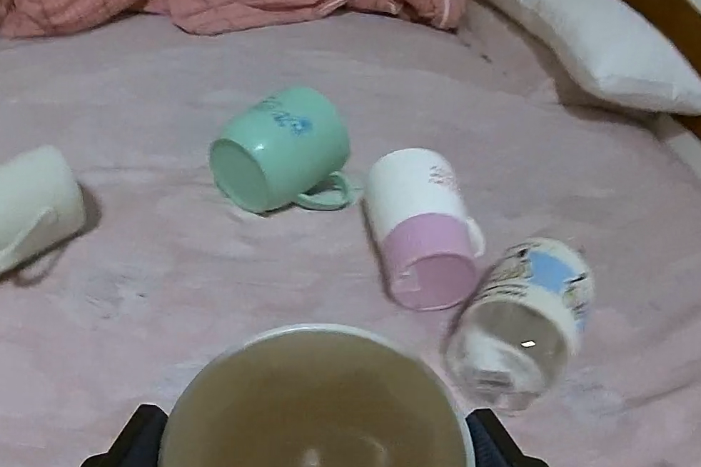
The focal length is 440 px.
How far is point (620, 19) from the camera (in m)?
0.582
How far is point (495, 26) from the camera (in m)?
0.864
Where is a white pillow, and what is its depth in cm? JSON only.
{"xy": [609, 48], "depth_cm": 56.7}
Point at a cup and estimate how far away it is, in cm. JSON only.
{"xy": [284, 148], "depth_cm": 32.0}
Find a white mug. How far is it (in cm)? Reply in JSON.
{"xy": [11, 212], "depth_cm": 24.1}
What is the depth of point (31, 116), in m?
0.430
